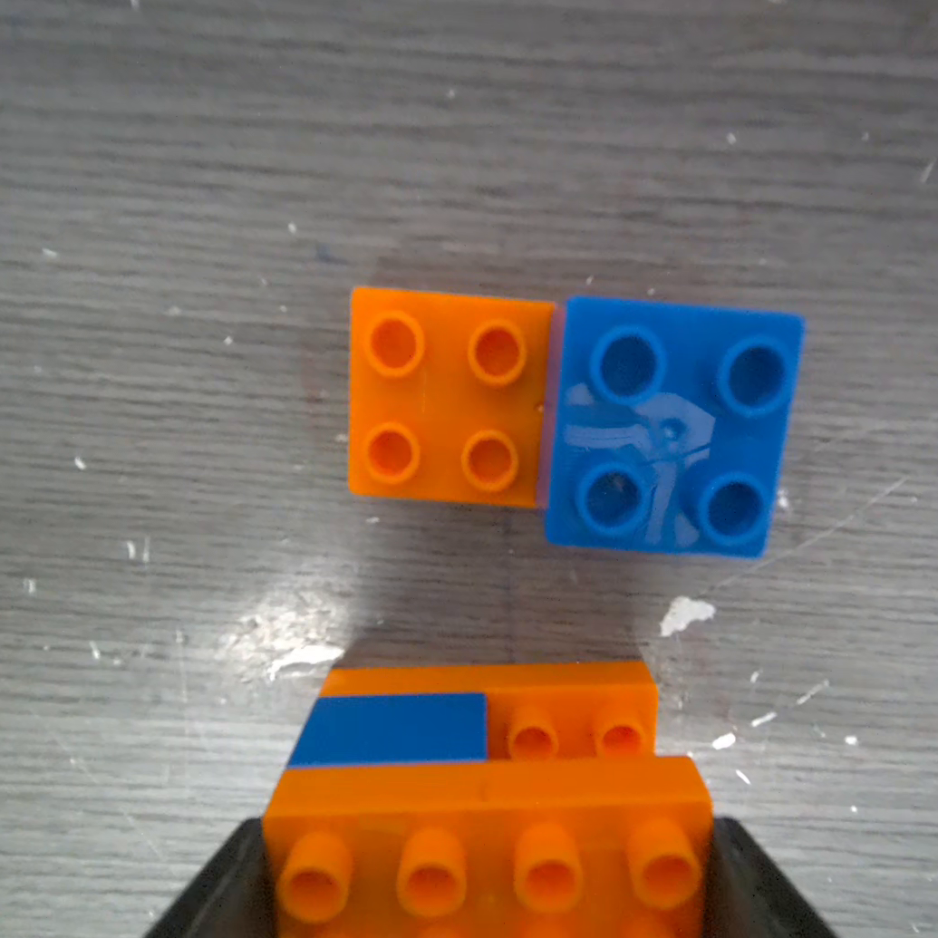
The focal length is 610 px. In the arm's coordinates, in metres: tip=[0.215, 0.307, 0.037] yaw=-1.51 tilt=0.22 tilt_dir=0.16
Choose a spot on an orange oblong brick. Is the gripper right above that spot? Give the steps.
Orange oblong brick: pixel (493, 895)
Where the gripper would land: (510, 846)
Offset right in the image: about -0.002 m
Offset up in the image: about 0.000 m
Image right, in the arm's axes = (cos(yaw), sin(yaw)) = (cos(-1.51), sin(-1.51)) = (0.061, -0.998)
Image up, in the arm's axes = (-sin(yaw), cos(yaw)) = (0.998, 0.061)
Move = offset right * image right + offset up * image up = -0.002 * (0.061, -0.998) + 0.000 * (0.998, 0.061) = (0.000, 0.002) m
Target = tip + move = (0.215, 0.307) + (0.000, 0.002) = (0.215, 0.309) m
Length of the move = sqrt(0.000^2 + 0.002^2) = 0.002 m
Lined up (within 0.02 m)? 0.002 < 0.02, so yes
